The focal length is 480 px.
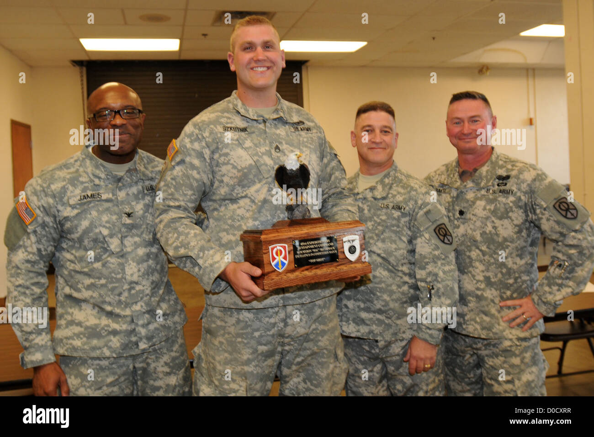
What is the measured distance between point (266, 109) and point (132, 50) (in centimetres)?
610

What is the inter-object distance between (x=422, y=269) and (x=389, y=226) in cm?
23

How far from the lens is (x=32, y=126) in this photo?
25.3 ft

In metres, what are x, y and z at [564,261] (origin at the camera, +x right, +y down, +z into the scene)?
(1.14, 0.18, 2.04)

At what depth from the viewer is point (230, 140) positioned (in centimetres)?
166

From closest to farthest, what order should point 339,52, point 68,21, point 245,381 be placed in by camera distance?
1. point 245,381
2. point 68,21
3. point 339,52

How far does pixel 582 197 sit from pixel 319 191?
384 centimetres

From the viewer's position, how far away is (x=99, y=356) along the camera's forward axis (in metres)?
1.75

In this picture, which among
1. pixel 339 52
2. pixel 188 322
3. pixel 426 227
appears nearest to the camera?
pixel 426 227

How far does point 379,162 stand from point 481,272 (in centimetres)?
67

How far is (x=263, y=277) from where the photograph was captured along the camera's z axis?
1.40 m

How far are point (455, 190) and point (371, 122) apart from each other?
51 centimetres

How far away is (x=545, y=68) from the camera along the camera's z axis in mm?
9891

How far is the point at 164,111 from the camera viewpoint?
7.93 m

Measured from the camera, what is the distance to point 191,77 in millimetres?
8023

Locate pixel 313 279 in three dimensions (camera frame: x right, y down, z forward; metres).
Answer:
(0.05, 0.19, 1.48)

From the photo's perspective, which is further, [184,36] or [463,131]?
[184,36]

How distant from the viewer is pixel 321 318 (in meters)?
1.69

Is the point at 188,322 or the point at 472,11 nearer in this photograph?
the point at 188,322

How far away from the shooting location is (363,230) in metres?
1.59

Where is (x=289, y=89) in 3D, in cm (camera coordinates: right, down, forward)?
(-13, -233, 863)

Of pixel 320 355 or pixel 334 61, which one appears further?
pixel 334 61

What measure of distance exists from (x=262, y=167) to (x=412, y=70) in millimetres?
8307
